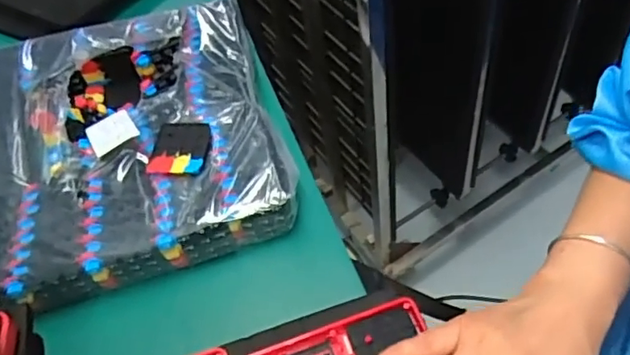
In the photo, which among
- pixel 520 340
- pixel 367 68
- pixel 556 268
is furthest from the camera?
pixel 367 68

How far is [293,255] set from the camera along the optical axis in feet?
1.564

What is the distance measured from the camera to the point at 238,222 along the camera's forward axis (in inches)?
17.54

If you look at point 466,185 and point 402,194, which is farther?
point 402,194

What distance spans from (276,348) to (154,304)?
0.440 feet

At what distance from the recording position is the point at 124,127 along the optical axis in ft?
1.570

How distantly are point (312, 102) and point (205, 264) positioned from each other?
2.228 feet

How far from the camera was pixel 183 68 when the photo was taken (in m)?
0.550

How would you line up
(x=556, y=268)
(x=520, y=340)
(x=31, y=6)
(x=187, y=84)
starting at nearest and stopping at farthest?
1. (x=520, y=340)
2. (x=556, y=268)
3. (x=187, y=84)
4. (x=31, y=6)

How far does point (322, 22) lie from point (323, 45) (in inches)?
2.30

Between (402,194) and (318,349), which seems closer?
(318,349)

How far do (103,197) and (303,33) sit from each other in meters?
0.570

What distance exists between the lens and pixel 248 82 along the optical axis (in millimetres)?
535

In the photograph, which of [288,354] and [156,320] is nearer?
[288,354]

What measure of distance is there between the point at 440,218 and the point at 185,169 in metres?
0.870

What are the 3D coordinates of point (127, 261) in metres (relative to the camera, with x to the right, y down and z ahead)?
(-0.141, 0.063, 0.435)

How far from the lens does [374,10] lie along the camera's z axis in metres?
0.767

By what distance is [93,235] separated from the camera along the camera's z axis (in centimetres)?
44.5

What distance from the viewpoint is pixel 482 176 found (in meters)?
1.266

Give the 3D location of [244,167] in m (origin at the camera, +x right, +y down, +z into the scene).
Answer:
(-0.057, -0.009, 0.462)

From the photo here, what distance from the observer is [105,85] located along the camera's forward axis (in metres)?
0.606

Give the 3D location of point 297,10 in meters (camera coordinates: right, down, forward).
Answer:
(-0.027, -0.282, 0.915)

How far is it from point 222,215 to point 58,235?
129mm
